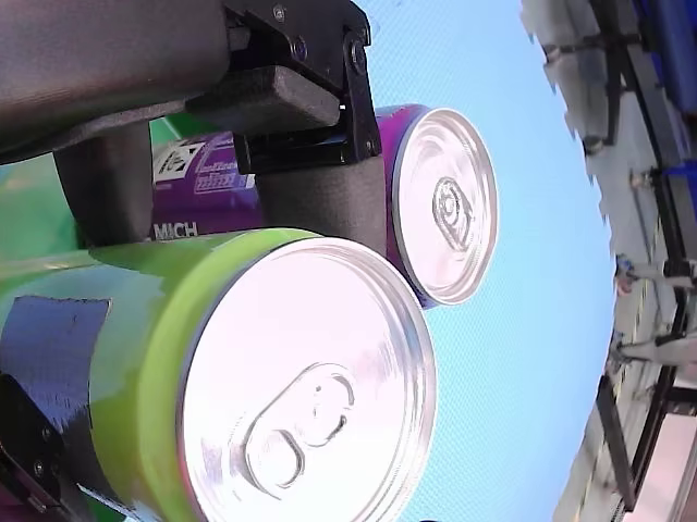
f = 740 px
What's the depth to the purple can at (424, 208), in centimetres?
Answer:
About 18.3 centimetres.
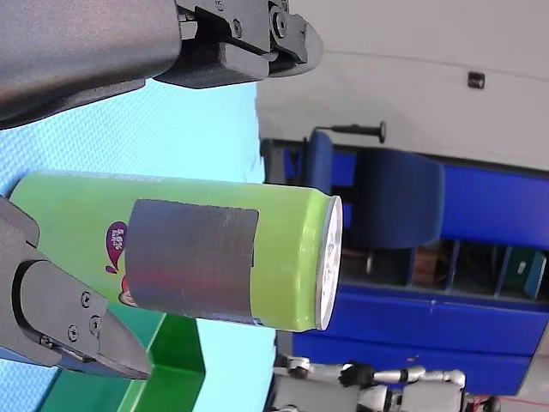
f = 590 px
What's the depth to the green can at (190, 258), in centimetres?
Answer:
About 21.0 centimetres.
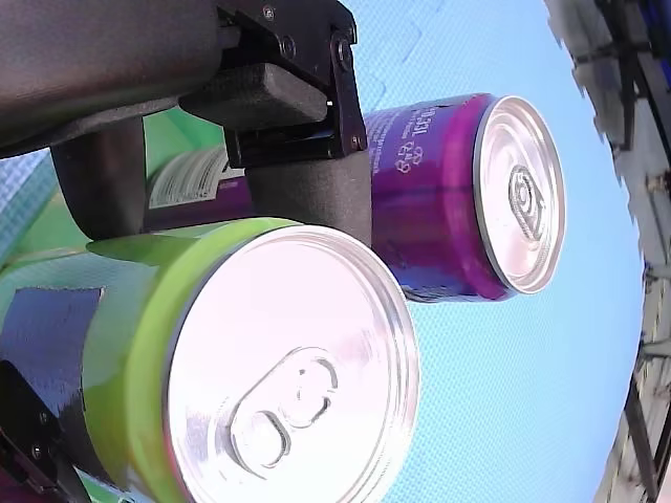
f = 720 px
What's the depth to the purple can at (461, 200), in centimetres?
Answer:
About 16.1 centimetres.
